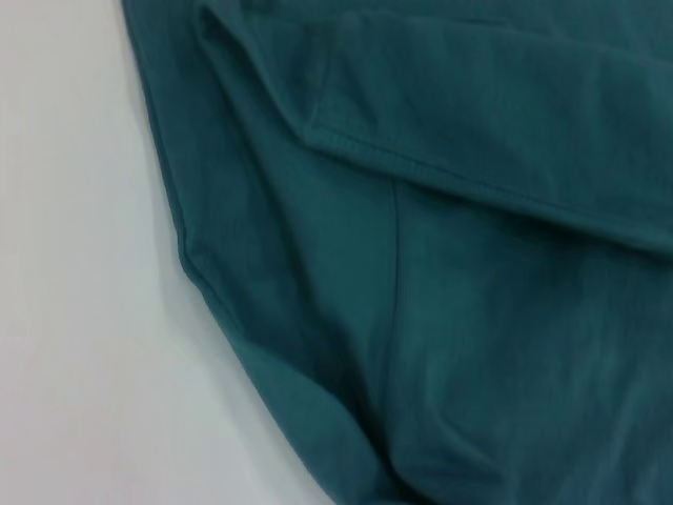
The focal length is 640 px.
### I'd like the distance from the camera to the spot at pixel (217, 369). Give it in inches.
7.8

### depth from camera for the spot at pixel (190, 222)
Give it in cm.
20.8

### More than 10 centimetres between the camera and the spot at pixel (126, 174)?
yes

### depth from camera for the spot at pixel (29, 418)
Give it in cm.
17.8

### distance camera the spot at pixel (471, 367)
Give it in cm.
21.9

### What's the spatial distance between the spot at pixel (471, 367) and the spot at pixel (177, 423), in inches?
3.9

